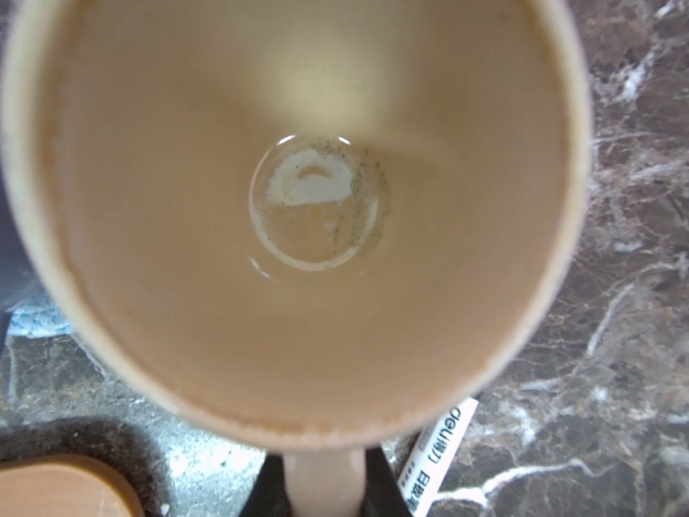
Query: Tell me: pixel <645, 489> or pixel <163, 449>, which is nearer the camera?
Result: pixel <163, 449>
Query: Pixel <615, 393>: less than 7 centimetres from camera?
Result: No.
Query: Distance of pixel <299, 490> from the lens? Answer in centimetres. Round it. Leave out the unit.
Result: 6
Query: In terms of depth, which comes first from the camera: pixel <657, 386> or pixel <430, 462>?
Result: pixel <430, 462>
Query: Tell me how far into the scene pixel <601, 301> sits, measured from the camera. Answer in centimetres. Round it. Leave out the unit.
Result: 16
